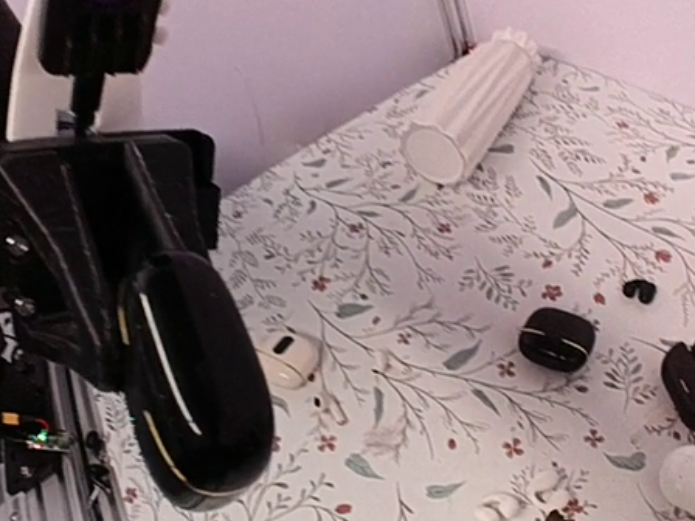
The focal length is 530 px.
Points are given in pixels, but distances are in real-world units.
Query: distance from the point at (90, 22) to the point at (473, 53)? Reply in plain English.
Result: I get 53.4 cm.
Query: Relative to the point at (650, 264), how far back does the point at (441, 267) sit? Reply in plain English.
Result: Something like 7.0 cm.
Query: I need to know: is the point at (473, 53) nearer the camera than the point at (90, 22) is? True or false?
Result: false
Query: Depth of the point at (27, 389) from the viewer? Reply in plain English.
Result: 45.7 cm.
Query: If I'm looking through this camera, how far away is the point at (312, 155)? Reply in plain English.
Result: Around 66.2 cm.
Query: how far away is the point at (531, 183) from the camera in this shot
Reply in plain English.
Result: Looks like 50.1 cm.
